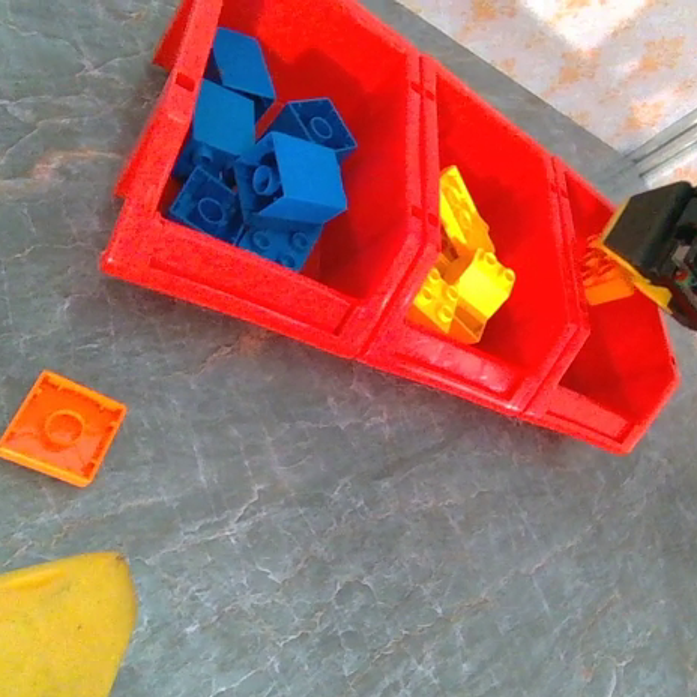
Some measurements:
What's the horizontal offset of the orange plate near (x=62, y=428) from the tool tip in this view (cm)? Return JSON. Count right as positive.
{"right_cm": -12.9}
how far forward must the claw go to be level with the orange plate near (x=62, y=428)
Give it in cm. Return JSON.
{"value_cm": 10.9}
